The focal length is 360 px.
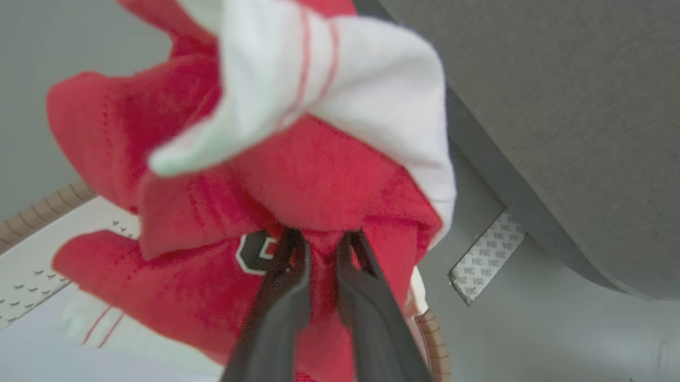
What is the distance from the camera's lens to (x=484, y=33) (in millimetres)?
259

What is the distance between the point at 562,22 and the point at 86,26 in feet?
1.31

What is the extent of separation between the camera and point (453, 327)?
0.37 m

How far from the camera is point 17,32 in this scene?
0.30 metres

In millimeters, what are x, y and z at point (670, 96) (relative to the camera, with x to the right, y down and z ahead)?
(189, -54, 207)

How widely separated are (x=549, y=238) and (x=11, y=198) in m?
0.49

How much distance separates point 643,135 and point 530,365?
0.28m

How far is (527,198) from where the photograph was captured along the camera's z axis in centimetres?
33.7

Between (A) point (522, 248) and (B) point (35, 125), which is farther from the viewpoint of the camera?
(A) point (522, 248)

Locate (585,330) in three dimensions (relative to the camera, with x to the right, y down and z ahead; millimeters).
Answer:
(288, 165, 423)

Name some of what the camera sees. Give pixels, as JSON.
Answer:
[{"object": "white panel", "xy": [273, 65]}]

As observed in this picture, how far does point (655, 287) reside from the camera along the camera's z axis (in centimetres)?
28.9

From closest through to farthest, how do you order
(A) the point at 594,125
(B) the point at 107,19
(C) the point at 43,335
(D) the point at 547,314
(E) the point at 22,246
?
(E) the point at 22,246 → (C) the point at 43,335 → (A) the point at 594,125 → (B) the point at 107,19 → (D) the point at 547,314

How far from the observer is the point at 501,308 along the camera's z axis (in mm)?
395

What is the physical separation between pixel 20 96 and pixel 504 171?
443 millimetres

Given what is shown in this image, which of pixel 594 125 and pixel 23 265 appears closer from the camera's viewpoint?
pixel 23 265

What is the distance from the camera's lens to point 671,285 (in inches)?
10.96

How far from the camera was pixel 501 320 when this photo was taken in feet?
1.28
